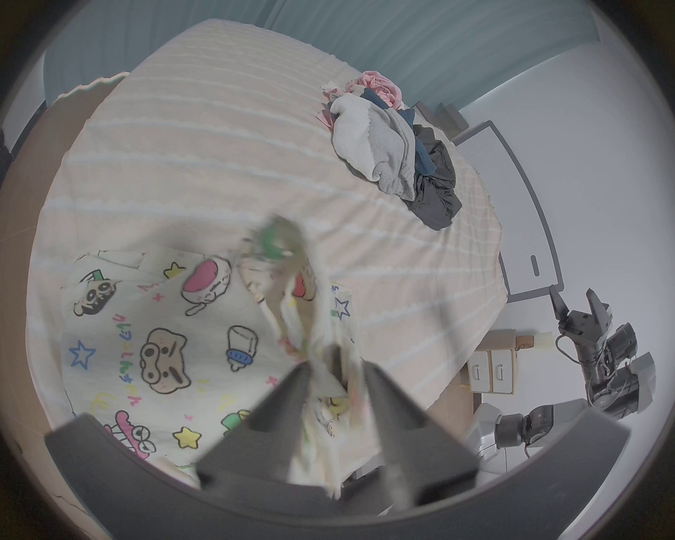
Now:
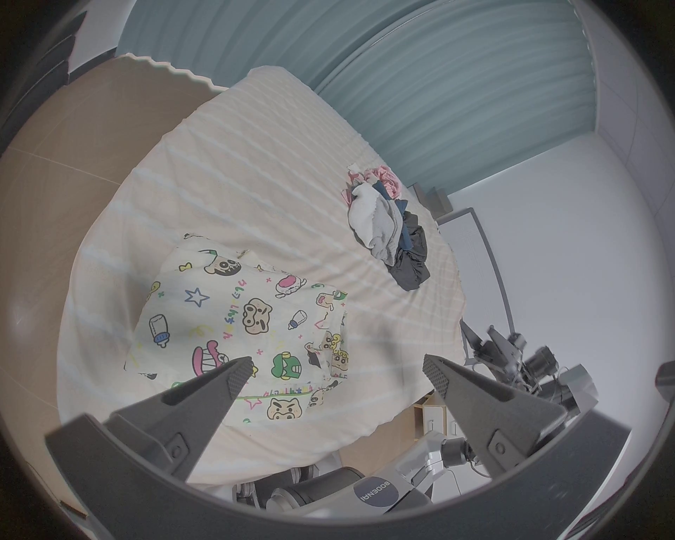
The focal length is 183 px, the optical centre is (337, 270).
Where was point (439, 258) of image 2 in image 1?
[466, 183]
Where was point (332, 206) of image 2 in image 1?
[303, 135]
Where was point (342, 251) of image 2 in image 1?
[331, 195]
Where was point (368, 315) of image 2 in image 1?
[390, 280]
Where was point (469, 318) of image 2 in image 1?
[507, 249]
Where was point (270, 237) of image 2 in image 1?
[198, 209]
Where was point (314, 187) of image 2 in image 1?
[270, 117]
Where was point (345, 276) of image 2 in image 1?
[342, 231]
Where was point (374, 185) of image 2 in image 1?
[362, 95]
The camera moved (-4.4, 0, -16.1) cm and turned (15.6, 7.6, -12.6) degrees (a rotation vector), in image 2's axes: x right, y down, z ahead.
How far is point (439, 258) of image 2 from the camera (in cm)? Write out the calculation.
In image 1: (466, 183)
Lens distortion: too large to triangulate
Estimated depth ~ 128.9 cm
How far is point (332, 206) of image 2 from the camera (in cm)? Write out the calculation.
In image 1: (303, 135)
Lens distortion: too large to triangulate
Estimated depth ~ 51.4 cm
